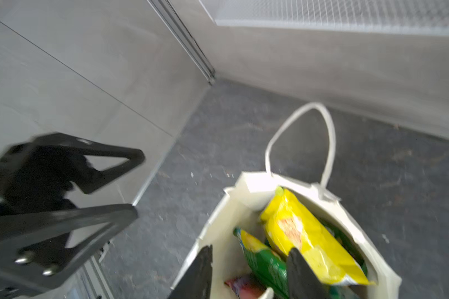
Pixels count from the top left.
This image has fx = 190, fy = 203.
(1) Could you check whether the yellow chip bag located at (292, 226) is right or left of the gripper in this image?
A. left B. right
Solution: B
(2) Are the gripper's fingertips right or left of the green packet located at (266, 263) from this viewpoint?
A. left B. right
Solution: A
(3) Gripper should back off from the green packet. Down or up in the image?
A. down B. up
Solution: B
